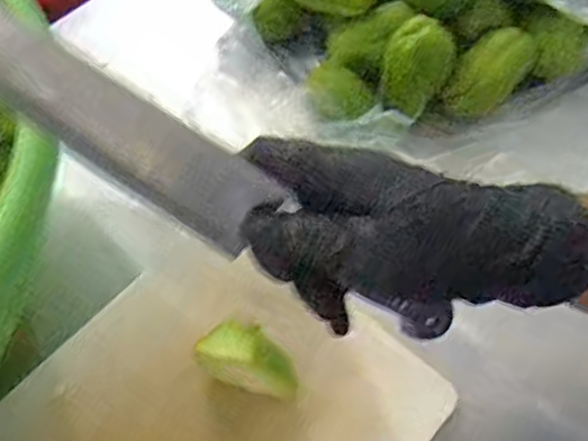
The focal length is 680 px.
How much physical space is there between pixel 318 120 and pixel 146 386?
264mm

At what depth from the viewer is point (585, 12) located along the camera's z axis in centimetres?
55.4

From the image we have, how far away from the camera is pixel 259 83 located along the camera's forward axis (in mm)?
592

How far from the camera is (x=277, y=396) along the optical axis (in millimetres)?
512

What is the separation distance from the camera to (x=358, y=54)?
2.155 ft

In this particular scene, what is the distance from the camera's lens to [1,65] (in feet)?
0.844

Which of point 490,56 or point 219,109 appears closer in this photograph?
point 219,109

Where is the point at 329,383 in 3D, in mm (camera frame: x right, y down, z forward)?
(25, 118, 511)

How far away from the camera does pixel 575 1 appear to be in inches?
22.32

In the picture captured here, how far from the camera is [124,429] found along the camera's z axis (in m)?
0.507

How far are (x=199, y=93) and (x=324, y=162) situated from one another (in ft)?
1.112

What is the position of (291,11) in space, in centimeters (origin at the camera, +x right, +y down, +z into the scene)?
(-0.2, -20.8, 66.2)

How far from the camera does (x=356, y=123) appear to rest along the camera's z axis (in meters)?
0.572

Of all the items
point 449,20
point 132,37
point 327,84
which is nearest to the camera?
point 327,84

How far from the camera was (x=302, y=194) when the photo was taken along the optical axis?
29.5 centimetres

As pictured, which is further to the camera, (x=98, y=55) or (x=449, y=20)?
(x=98, y=55)

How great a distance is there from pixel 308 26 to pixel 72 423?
42.2cm

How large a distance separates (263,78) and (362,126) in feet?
0.323

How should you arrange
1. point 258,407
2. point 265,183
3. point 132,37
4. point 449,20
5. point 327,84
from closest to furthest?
point 265,183 → point 258,407 → point 327,84 → point 449,20 → point 132,37

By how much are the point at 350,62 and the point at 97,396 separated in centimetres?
38.4

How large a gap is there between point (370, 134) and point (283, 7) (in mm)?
182

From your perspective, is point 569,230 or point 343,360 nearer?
point 569,230

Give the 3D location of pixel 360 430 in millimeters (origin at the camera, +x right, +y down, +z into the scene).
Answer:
(47, 150, 505)
